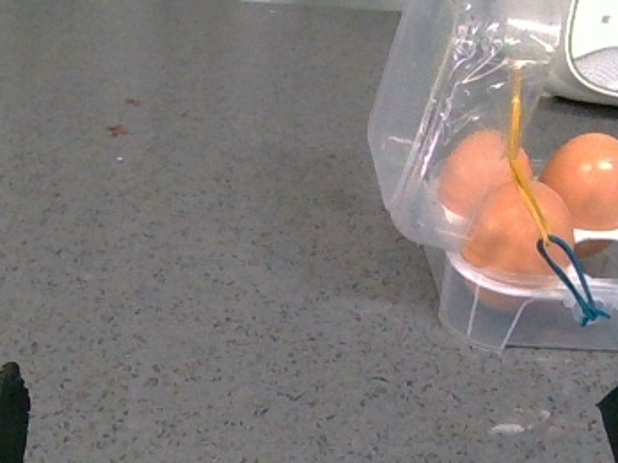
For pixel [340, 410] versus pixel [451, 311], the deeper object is pixel [451, 311].
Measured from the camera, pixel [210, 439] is 23 centimetres away.
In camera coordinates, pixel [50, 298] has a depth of 29 centimetres.
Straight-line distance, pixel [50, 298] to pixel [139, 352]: 5 centimetres.
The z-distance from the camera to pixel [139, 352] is 26 centimetres.
